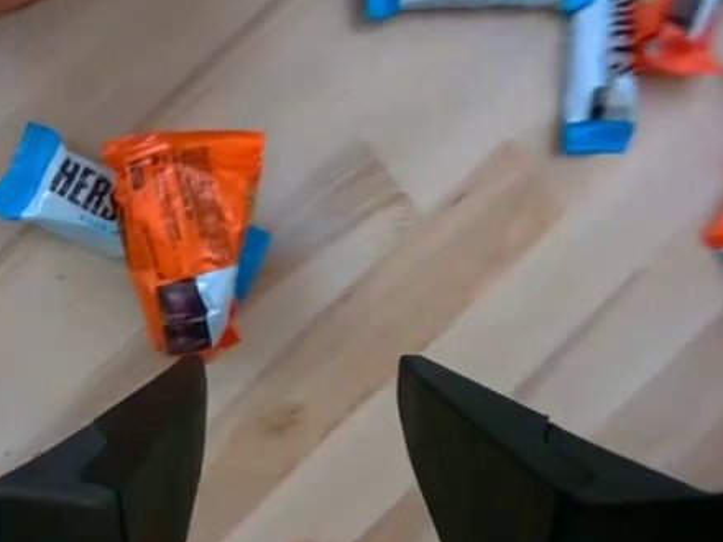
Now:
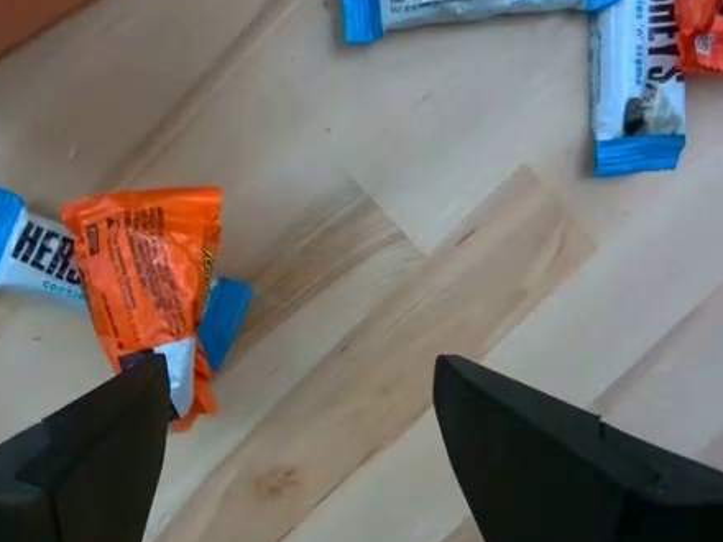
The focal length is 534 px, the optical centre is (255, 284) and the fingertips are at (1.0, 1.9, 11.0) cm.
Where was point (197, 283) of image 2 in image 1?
[242, 216]
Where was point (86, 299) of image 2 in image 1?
[121, 235]
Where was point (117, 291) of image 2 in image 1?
[160, 224]
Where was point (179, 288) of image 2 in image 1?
[227, 219]
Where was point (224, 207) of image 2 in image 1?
[264, 151]
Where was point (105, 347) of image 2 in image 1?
[139, 284]
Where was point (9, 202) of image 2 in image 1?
[45, 138]
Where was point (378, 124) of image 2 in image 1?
[388, 93]
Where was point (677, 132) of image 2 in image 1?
[628, 120]
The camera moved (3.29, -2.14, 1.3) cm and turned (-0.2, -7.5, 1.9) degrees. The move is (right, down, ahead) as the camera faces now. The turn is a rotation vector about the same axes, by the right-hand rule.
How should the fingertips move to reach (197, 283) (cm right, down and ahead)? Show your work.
In image 1: (242, 216)
Lens distortion: small
Without the rotation = (242, 216) rotated by (0.2, 7.5, -1.9) degrees = (310, 213)
Parallax in x = 310 - 197 = 113 px
Pixels from centre = 310 - 255 = 55 px
Depth = (focal length * move right - pixels from centre * move ahead) / parallax = (534 * 3.29 - 55 * 1.3) / 113 = (1756.86 - 71.5) / 113 = 1685.36 / 113 = 14.9 cm
Right of the camera = (x - centre x) * depth / focal length = (197 - 255) * 14.9 / 534 = -1.6 cm
Down from the camera = (y - centre y) * depth / focal length = (283 - 284) * 14.9 / 534 = 0.0 cm
Offset = (right, down, depth) - fingertips = (-1.6, 0.0, 14.9) - (1.0, 1.9, 11.0) = (-2.6, -1.9, 3.9) cm
Between the fingers? no
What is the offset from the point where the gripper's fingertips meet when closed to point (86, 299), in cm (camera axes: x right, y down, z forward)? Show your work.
In image 1: (121, 235)
Lens distortion: small
Without the rotation = (121, 235) rotated by (0.2, 7.5, -1.9) degrees = (192, 238)
Parallax in x = 192 - 86 = 106 px
Pixels from centre = 192 - 255 = -63 px
Depth = (focal length * move right - pixels from centre * move ahead) / parallax = (534 * 3.29 - (-63) * 1.3) / 106 = (1756.86 - (-81.9)) / 106 = 1838.76 / 106 = 17.3 cm
Right of the camera = (x - centre x) * depth / focal length = (86 - 255) * 17.3 / 534 = -5.5 cm
Down from the camera = (y - centre y) * depth / focal length = (299 - 284) * 17.3 / 534 = 0.5 cm
Offset = (right, down, depth) - fingertips = (-5.5, 0.5, 17.3) - (1.0, 1.9, 11.0) = (-6.5, -1.4, 6.3) cm
Between the fingers? no
